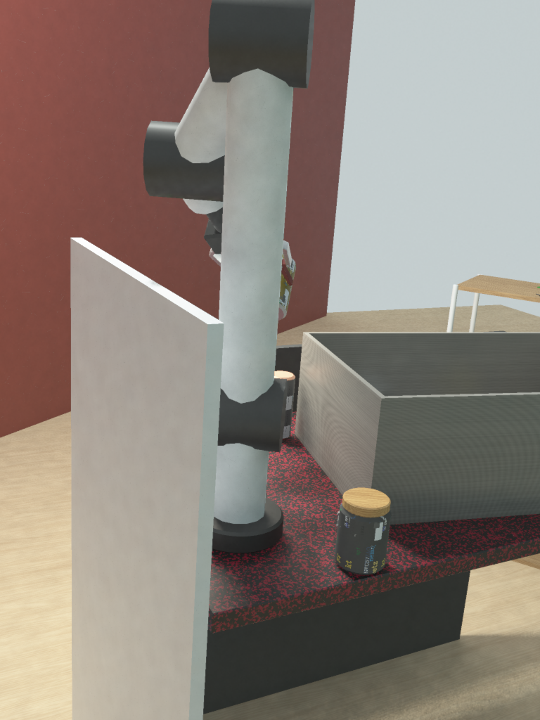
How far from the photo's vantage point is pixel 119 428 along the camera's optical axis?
1226 millimetres

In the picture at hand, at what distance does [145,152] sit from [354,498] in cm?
57.5

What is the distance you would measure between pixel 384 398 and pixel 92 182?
2907 millimetres

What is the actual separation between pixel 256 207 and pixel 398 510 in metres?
0.561

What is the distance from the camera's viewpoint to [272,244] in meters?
1.033

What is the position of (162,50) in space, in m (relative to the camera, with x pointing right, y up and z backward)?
(-0.557, 1.598, -4.008)

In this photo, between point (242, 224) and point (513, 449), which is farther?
point (513, 449)

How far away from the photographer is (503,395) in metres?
1.255

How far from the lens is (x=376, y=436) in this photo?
121.7 centimetres

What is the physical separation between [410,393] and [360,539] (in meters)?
0.620

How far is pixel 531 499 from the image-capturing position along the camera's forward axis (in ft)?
4.371

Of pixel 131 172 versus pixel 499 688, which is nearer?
pixel 499 688

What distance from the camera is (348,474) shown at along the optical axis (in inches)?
52.53

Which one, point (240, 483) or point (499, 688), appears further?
point (499, 688)

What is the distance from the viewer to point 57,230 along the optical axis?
3.616m

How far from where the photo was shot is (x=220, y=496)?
1.163m

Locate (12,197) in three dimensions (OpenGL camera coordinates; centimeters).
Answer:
(-111.1, 69.9, -334.8)
